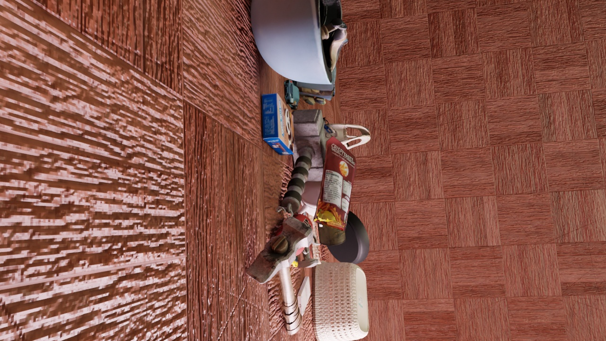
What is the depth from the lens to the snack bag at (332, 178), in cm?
105.3
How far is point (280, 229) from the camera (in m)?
0.819
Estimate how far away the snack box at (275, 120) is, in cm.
87.1
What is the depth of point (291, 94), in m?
1.081
